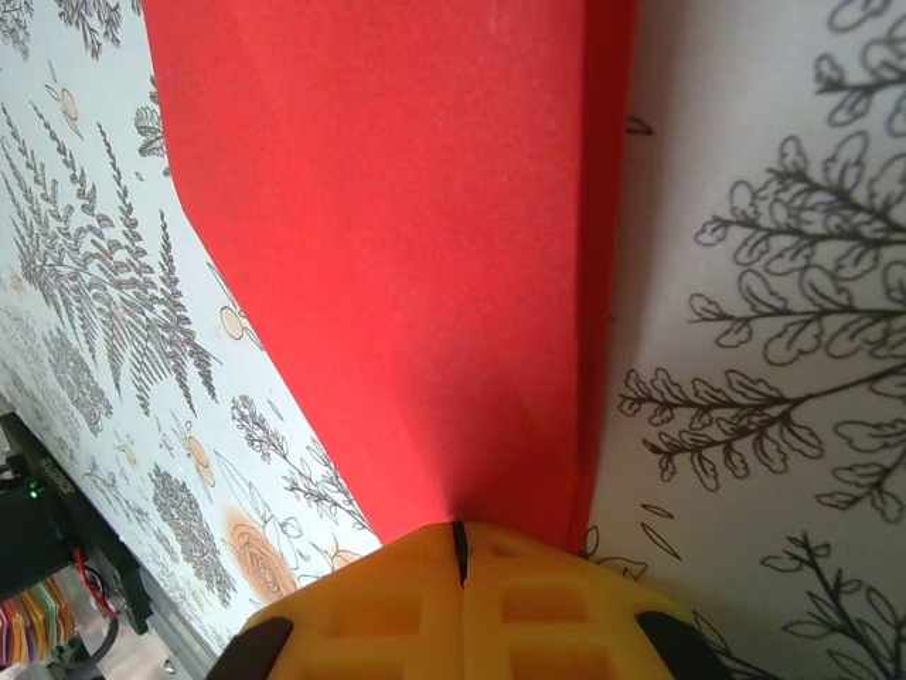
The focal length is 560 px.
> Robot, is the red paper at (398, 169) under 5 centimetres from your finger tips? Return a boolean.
false
